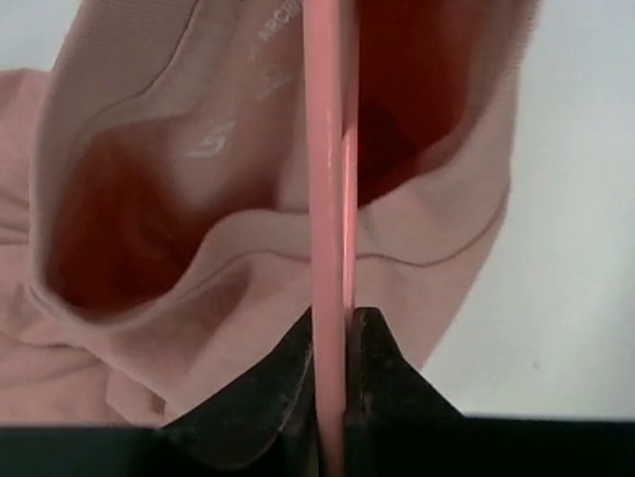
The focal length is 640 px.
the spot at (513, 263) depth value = 404 millimetres
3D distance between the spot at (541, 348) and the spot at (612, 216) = 117 millimetres
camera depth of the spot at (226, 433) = 78 millimetres
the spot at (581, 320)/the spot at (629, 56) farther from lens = The spot at (629, 56)
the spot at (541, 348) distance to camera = 383 millimetres
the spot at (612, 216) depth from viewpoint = 430 millimetres
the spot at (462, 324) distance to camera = 383 millimetres
